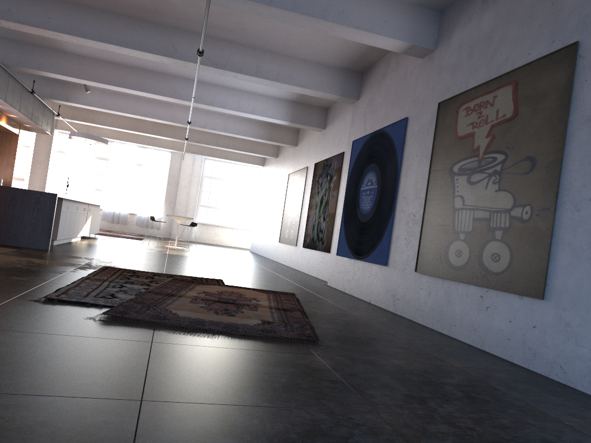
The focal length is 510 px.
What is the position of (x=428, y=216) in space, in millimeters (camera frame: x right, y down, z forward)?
(1341, -201, 6162)

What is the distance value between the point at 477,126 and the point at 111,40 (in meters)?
6.11

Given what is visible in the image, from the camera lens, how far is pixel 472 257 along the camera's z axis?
16.9ft

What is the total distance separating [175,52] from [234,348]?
663 centimetres

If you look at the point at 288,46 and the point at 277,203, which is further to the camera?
the point at 277,203

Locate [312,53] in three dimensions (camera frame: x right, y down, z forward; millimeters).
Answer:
(-84, -3077, 8764)

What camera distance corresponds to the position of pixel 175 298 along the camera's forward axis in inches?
197

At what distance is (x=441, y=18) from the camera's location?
21.7ft

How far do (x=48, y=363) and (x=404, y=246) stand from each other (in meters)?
4.88

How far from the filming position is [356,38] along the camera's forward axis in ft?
21.8

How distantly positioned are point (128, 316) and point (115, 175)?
19411 millimetres

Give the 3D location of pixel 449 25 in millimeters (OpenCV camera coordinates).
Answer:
(1649, -2579, 6364)

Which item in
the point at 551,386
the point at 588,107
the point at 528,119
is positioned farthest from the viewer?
the point at 528,119

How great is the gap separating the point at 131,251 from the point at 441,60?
7.78 m

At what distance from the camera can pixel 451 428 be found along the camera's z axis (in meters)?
2.43

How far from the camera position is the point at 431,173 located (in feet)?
20.5

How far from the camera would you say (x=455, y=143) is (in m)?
5.80

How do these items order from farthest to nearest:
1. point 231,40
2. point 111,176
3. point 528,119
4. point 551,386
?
point 111,176 → point 231,40 → point 528,119 → point 551,386

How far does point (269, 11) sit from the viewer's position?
6208 millimetres

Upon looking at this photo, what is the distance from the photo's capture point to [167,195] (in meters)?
22.3

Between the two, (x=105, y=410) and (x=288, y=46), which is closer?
(x=105, y=410)

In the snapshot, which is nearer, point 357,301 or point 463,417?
point 463,417

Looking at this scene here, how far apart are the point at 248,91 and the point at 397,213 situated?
616cm
